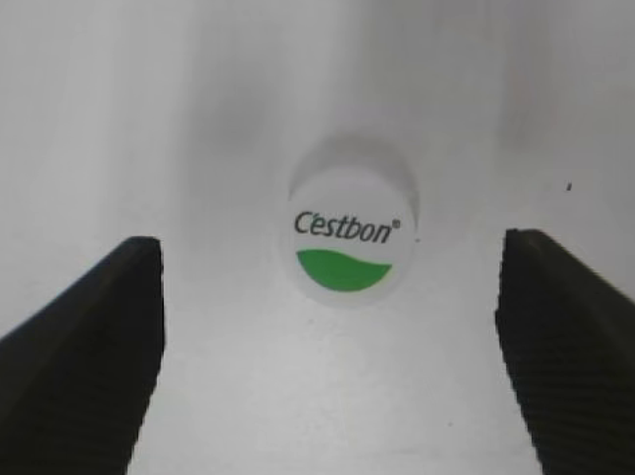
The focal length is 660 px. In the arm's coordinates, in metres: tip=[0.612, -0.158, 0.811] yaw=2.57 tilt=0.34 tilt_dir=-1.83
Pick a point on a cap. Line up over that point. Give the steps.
Cap: pixel (352, 236)
Going straight down, the gripper lands at: (337, 262)
Error right in the picture ≈ 0.003 m
Error up in the picture ≈ 0.005 m
Picture right, in the arm's axes = (cos(yaw), sin(yaw)) = (cos(2.57), sin(2.57)) = (-0.841, 0.541)
Picture up, in the arm's axes = (-sin(yaw), cos(yaw)) = (-0.541, -0.841)
Move = error right * picture right + error up * picture up = 0.003 * (-0.841, 0.541) + 0.005 * (-0.541, -0.841) = (-0.005, -0.003) m
Goal = tip + move = (0.612, -0.158) + (-0.005, -0.003) = (0.607, -0.161) m
Length of the move = sqrt((-0.005)^2 + (-0.003)^2) = 0.006 m
Already lined up (within 0.02 m)? 0.006 < 0.02, so yes
